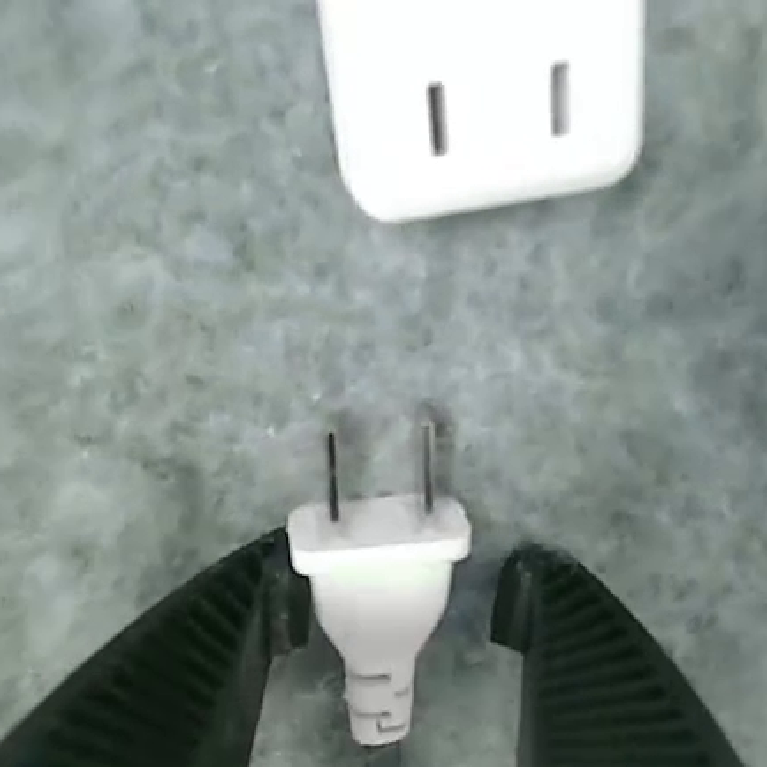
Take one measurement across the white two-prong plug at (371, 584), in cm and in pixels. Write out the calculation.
Real span ≈ 2.2 cm
Edges: (314, 605), (469, 550)
Span in pixels = √((469 − 314)² + (605 − 550)²) = 164 px
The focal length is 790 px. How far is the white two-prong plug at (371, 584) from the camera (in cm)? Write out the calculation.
Distance from the camera = focal length × real span / span in pixels = 790 × 2.2 / 164 = 10.6 cm
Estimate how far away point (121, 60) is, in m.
0.091
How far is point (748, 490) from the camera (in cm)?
12.1
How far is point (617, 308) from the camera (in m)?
0.108
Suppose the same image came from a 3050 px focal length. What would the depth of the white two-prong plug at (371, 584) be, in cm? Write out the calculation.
Distance from the camera = focal length × real span / span in pixels = 3050 × 2.2 / 164 = 40.9 cm
